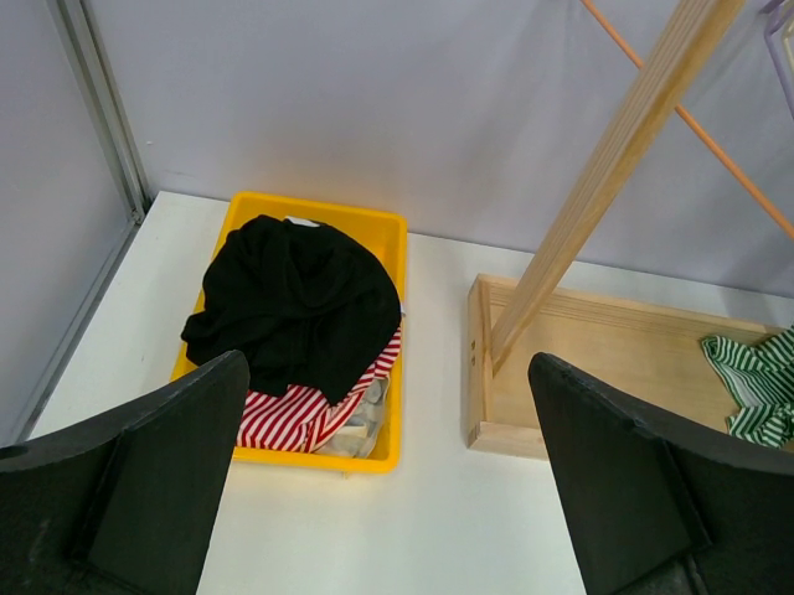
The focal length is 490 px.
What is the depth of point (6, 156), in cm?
46.7
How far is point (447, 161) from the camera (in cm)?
65.8
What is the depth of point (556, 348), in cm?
68.4
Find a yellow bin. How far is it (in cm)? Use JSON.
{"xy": [379, 229], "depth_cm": 71.6}
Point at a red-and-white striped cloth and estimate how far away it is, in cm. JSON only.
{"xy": [295, 422], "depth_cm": 47.0}
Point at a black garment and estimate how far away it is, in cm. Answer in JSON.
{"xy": [299, 298], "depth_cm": 44.7}
